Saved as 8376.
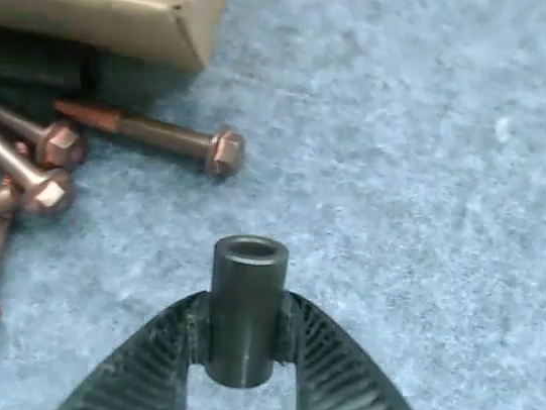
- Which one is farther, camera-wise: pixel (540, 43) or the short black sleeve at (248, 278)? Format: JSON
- {"answer": "pixel (540, 43)"}
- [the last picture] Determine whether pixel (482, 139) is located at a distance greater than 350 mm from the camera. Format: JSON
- {"answer": false}
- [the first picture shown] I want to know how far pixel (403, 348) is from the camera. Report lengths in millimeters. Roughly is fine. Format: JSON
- {"answer_mm": 173}
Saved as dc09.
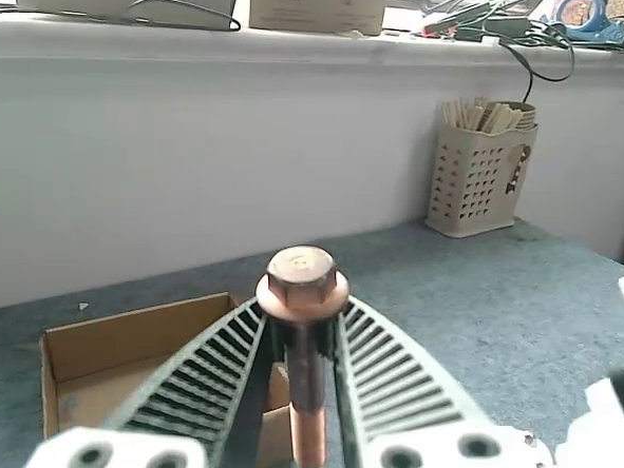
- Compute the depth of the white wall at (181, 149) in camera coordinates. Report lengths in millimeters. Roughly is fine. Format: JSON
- {"answer_mm": 499}
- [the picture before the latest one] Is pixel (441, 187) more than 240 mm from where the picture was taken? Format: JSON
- {"answer": false}
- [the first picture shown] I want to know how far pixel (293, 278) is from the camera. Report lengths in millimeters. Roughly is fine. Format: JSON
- {"answer_mm": 174}
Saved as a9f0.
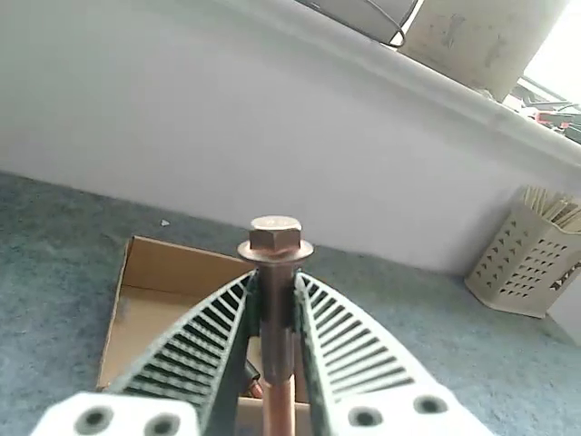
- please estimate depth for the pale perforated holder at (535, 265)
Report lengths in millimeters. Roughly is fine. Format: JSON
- {"answer_mm": 600}
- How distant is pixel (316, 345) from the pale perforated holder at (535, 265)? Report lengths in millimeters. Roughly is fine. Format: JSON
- {"answer_mm": 619}
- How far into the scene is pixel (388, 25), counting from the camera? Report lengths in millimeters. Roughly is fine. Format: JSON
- {"answer_mm": 406}
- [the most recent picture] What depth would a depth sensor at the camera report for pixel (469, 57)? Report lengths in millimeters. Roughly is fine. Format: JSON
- {"answer_mm": 509}
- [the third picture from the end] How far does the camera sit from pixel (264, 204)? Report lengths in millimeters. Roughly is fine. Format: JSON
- {"answer_mm": 176}
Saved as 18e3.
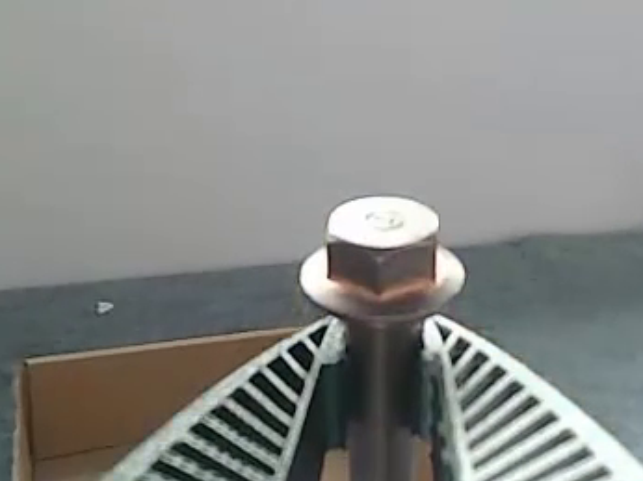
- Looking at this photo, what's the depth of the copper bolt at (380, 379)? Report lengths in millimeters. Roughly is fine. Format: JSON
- {"answer_mm": 121}
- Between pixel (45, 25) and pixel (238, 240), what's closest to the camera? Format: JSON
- {"answer": "pixel (45, 25)"}
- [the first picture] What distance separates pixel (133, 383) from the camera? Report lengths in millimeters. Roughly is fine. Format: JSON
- {"answer_mm": 88}
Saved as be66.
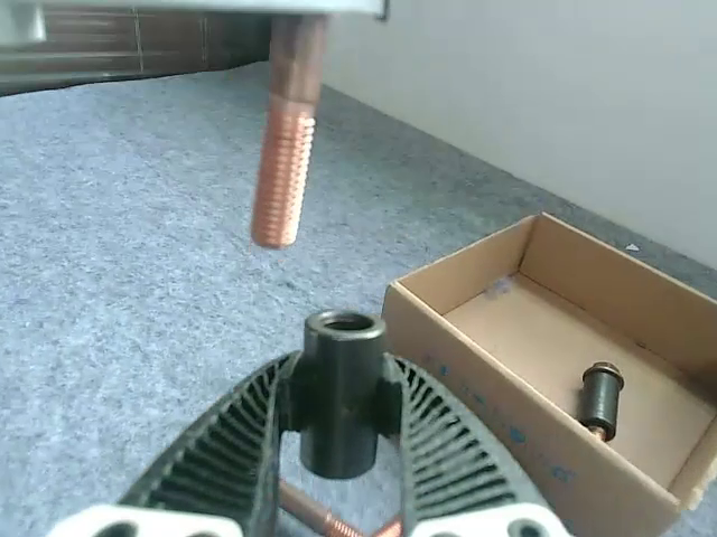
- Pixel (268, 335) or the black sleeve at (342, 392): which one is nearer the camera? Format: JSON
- {"answer": "black sleeve at (342, 392)"}
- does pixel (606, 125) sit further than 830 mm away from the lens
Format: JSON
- {"answer": false}
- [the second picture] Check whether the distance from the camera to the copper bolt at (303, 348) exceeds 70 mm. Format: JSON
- {"answer": true}
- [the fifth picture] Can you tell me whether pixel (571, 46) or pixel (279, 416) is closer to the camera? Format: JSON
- {"answer": "pixel (279, 416)"}
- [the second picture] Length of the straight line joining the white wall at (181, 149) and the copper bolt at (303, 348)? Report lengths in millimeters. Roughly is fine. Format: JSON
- {"answer_mm": 420}
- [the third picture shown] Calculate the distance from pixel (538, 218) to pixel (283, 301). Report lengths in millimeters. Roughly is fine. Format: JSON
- {"answer_mm": 579}
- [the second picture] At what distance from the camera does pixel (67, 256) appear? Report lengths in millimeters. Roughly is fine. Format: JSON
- {"answer_mm": 485}
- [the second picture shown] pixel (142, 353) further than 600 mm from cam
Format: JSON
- {"answer": false}
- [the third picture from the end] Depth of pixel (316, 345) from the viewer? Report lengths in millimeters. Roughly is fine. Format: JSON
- {"answer_mm": 92}
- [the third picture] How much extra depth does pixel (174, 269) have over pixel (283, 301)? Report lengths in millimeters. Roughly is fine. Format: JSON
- {"answer_mm": 242}
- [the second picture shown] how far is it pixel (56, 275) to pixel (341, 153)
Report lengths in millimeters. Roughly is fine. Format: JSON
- {"answer_mm": 356}
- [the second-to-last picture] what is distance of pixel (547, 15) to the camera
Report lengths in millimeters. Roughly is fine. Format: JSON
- {"answer_mm": 523}
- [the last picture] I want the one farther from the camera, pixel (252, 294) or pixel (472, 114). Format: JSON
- {"answer": "pixel (472, 114)"}
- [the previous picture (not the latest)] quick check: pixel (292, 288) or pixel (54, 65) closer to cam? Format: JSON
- {"answer": "pixel (54, 65)"}
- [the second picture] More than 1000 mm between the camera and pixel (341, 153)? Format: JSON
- {"answer": false}
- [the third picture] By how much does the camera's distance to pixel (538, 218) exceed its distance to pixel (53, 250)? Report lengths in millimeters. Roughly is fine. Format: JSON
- {"answer_mm": 209}
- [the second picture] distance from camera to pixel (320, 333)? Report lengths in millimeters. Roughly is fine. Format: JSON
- {"answer_mm": 118}
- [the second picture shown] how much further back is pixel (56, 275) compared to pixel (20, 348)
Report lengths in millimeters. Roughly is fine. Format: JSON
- {"answer_mm": 71}
